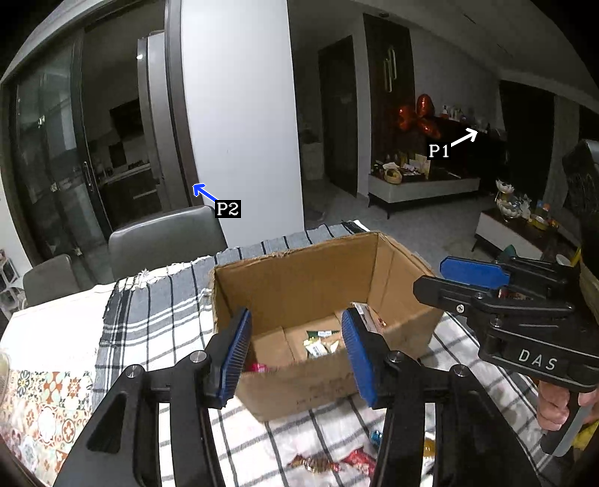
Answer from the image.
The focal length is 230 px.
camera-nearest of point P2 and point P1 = Point P2
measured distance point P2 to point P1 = 144.3 inches
